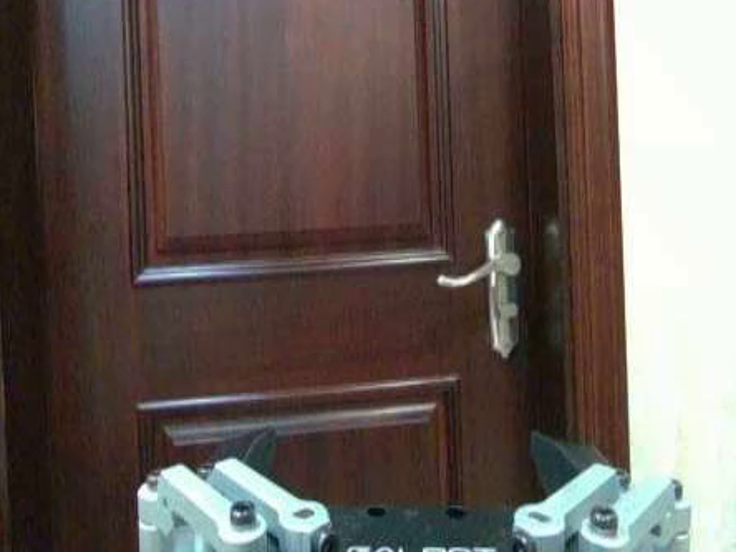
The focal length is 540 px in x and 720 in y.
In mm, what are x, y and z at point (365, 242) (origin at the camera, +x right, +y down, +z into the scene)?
(0, -37, 764)

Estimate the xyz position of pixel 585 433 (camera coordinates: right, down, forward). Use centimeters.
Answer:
(27.5, 14.7, 67.2)

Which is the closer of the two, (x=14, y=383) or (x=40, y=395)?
(x=14, y=383)

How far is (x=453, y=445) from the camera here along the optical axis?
778 millimetres

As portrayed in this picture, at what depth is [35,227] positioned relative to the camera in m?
0.705

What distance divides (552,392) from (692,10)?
0.420 meters

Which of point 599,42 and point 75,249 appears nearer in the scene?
point 599,42

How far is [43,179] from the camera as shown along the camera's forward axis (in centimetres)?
71.8

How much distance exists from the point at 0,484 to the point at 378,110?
1.898 feet

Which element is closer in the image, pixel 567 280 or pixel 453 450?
pixel 567 280

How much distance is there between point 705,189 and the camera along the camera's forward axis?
2.283 feet

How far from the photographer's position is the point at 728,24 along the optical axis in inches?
27.48

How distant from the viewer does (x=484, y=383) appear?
2.557 feet

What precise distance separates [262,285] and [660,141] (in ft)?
1.797

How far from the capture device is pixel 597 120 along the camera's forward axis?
668mm

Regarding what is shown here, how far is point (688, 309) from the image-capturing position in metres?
0.695

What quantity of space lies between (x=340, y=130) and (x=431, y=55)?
15.4 centimetres

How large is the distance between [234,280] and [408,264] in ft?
0.797

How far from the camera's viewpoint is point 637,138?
0.690 metres

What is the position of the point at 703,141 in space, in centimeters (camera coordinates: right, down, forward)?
(44.4, -13.3, 69.6)

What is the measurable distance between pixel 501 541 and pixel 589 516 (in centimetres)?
2.5
